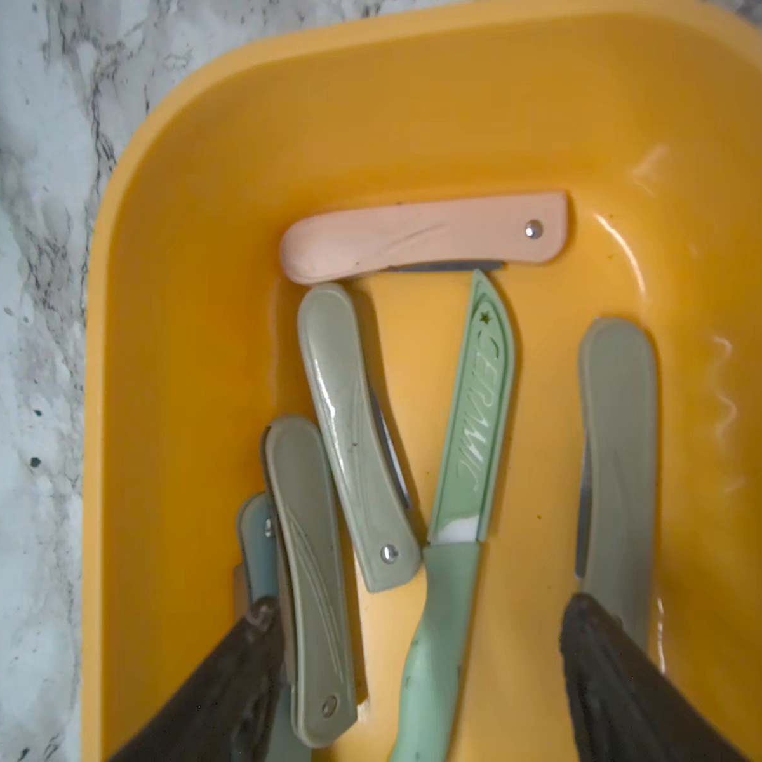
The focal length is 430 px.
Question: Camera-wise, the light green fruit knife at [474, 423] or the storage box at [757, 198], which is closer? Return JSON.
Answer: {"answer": "storage box"}

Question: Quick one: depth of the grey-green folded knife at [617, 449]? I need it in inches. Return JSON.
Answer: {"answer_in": 5.0}

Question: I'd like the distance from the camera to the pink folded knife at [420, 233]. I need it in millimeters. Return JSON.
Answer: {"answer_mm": 142}

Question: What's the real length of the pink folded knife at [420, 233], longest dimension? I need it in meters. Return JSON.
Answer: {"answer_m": 0.097}

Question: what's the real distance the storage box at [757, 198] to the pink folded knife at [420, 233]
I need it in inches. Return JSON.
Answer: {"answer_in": 3.5}

